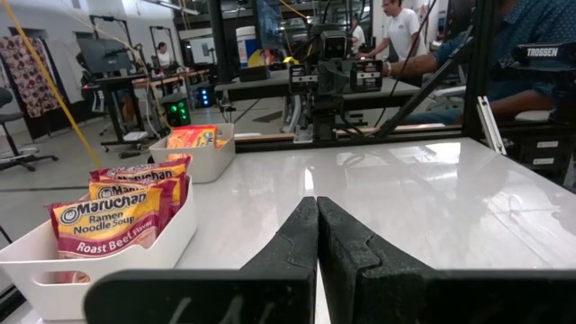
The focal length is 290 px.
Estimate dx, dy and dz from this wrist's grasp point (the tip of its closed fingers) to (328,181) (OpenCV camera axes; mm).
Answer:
(62, 13, 452)

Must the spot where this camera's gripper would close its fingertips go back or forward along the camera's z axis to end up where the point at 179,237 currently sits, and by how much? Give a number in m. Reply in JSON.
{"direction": "forward", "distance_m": 0.264}

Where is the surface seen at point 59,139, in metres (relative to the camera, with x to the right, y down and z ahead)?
(-3.854, -0.431, 4.822)

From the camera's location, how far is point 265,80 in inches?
45.05

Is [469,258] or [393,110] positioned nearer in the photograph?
[469,258]

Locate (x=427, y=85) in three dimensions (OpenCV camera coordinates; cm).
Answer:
(32.7, -18.9, 68.9)

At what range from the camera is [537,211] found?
39.7 centimetres

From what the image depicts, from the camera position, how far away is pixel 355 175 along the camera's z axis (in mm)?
571

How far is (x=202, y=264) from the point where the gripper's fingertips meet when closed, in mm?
301

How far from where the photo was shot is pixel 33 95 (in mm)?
4890

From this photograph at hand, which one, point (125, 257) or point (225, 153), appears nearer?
point (125, 257)

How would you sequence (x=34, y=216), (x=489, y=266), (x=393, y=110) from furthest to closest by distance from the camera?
(x=34, y=216), (x=393, y=110), (x=489, y=266)

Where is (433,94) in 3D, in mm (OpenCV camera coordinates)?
(406, -201, 823)

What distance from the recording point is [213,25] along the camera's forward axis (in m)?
1.09

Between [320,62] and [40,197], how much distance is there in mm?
3300

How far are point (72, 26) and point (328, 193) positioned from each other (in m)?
6.13

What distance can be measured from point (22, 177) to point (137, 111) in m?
1.54

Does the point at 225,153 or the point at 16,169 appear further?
the point at 16,169

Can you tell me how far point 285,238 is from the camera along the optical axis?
0.07 metres

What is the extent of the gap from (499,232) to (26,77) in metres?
6.63

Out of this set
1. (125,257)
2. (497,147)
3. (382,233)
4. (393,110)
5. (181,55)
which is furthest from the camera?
(181,55)

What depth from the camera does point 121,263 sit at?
10.66 inches

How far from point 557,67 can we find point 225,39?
3.351 ft

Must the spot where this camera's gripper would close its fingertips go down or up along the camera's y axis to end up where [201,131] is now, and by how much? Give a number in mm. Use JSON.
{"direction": "up", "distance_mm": 94}

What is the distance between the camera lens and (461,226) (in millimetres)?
383

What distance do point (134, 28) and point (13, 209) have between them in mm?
3588

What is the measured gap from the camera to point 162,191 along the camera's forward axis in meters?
0.37
